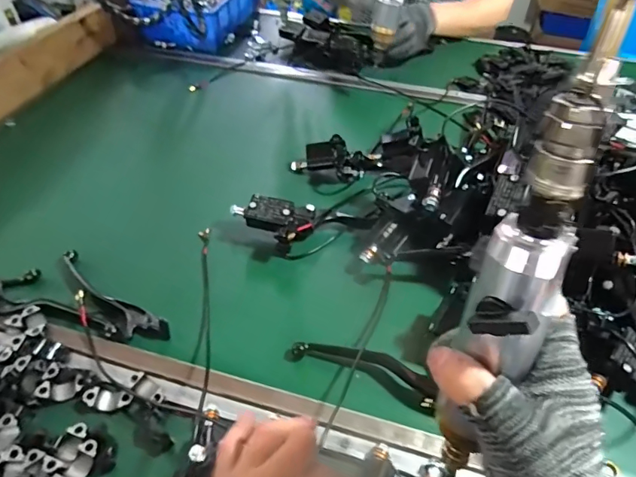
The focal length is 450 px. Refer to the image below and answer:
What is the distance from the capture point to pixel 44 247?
589 millimetres

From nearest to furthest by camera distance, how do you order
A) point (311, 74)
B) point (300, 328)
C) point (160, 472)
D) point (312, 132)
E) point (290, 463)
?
point (290, 463) → point (160, 472) → point (300, 328) → point (312, 132) → point (311, 74)

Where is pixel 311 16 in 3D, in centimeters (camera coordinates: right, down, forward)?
(-1.3, -49.4, 100.2)

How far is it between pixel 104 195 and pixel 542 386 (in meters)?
0.618

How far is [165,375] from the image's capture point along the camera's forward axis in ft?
1.502

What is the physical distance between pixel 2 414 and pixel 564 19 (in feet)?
8.826

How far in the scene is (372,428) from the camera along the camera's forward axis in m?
0.417

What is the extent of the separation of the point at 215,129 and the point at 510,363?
26.58 inches

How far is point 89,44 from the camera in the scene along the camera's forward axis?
935 millimetres

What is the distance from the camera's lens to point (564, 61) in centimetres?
83.4

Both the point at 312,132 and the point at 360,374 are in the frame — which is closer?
the point at 360,374

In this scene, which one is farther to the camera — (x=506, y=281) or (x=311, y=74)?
(x=311, y=74)

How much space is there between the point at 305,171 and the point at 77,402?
1.376ft

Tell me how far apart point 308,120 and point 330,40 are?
0.224 meters

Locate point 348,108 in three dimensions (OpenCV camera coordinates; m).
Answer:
(0.056, -0.234, 0.809)

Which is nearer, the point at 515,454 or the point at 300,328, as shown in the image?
the point at 515,454

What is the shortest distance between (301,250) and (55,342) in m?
0.289

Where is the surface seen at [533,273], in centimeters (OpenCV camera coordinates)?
(9.2, 1.5, 19.0)

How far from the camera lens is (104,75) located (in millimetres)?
921

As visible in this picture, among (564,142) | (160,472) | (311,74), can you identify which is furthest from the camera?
(311,74)

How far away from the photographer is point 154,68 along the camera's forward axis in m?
0.918

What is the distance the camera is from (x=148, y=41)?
3.183 ft

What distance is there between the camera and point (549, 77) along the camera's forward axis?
0.800 m
